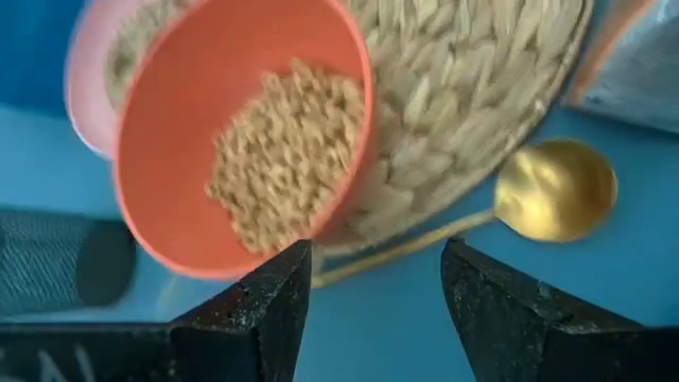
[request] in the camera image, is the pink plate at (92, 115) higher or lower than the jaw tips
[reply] higher
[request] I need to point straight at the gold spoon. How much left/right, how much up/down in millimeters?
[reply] right: 91 mm, up: 5 mm
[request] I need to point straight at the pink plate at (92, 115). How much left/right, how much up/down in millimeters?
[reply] left: 227 mm, up: 16 mm
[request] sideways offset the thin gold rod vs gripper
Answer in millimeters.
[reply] right: 65 mm
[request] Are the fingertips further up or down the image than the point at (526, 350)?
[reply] up
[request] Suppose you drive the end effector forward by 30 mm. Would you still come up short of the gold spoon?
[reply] yes
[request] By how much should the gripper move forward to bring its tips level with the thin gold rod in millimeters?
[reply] 72 mm
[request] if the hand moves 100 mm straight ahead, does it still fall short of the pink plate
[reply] yes
